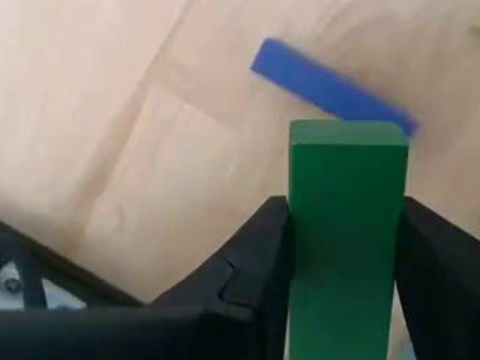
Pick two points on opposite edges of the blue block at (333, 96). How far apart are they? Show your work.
True size ≈ 1.5 cm
Edges: (326, 110), (343, 78)
Apparent size = √((343 − 326)² + (110 − 78)²) = 36 px
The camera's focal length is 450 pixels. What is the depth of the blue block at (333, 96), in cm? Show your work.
Depth = focal length × true size / apparent size = 450 × 1.5 / 36 = 18.8 cm
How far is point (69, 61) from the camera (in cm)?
22.6
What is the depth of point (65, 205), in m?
0.248
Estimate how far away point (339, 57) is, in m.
0.212
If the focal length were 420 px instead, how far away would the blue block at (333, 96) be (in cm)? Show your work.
Depth = focal length × true size / apparent size = 420 × 1.5 / 36 = 17.5 cm
